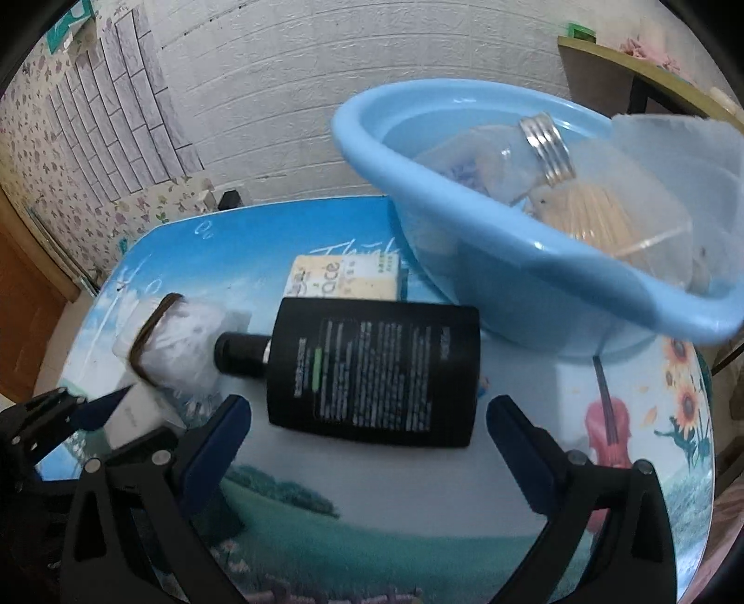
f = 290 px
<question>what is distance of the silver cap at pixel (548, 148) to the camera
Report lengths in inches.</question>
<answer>3.1</answer>
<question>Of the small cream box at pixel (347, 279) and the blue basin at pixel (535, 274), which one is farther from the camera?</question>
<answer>small cream box</answer>
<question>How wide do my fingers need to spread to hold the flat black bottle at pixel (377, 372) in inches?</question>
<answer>2.3</answer>
